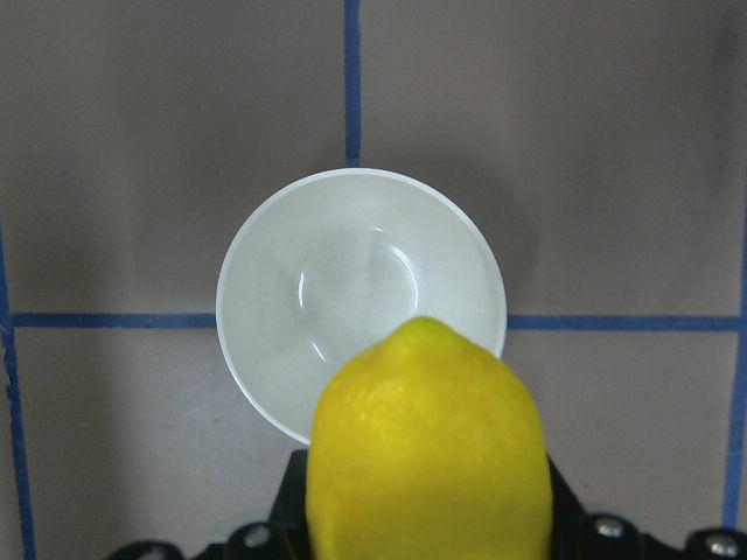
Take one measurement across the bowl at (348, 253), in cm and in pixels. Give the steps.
True size ~ 15.0 cm
Edge pixels: (221, 349), (478, 230)
Apparent size = sqrt((478 - 221)**2 + (349 - 230)**2) = 283 px
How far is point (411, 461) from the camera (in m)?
0.121
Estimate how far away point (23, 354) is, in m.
0.374
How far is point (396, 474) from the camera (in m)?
0.120
